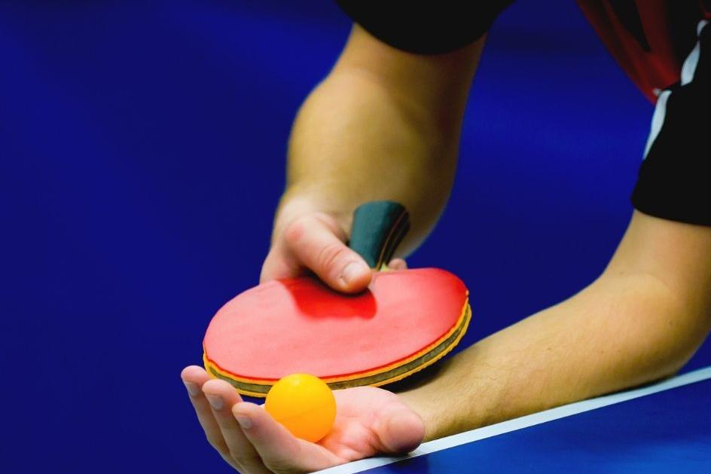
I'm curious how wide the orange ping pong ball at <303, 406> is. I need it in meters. 0.039 m
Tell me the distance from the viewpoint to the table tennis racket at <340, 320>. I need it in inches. 36.9 in
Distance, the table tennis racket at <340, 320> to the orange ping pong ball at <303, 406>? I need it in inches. 5.3 in
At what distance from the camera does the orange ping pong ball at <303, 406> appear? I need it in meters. 0.810 m
